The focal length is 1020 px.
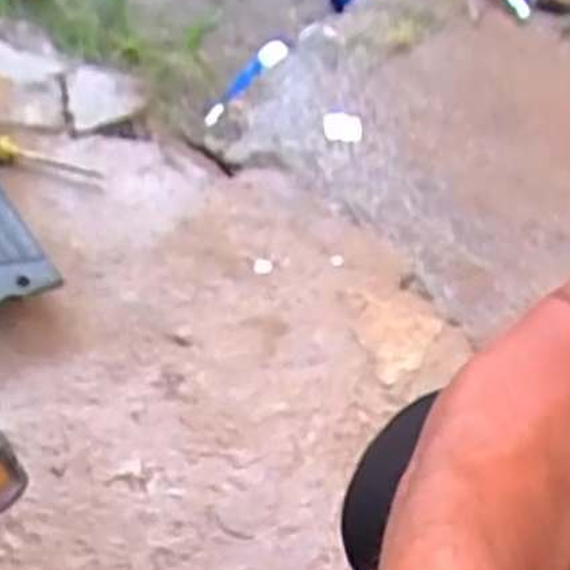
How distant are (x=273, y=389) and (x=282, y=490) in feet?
0.32

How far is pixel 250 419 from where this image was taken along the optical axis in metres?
0.88

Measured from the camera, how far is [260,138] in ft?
4.44

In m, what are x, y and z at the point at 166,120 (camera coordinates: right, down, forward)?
(-0.167, -0.232, 1.481)

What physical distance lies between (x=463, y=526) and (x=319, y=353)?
0.68 m

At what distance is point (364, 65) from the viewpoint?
1399mm

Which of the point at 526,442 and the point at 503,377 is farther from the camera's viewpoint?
the point at 503,377

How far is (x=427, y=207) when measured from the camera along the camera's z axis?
1294 mm

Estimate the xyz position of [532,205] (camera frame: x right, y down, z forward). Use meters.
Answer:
(0.315, -0.101, 1.286)

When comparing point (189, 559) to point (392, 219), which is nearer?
point (189, 559)

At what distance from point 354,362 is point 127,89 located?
1.441 ft

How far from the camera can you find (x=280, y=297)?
0.97m

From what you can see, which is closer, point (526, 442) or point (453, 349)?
point (526, 442)

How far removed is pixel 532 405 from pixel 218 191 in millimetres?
753

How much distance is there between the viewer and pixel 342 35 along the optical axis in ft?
4.70

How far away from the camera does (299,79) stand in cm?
140.7

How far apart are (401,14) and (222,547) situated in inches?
36.67

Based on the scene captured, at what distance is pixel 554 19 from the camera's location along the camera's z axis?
1.53 meters

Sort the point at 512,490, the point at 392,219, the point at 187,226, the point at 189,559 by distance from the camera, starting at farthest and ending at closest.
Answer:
the point at 392,219, the point at 187,226, the point at 189,559, the point at 512,490

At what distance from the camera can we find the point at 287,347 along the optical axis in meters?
0.93

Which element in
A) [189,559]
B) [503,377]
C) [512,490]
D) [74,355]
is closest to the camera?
[512,490]

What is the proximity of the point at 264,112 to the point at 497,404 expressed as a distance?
1094 mm

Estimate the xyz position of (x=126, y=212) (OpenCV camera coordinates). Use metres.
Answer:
(-0.153, -0.069, 1.003)
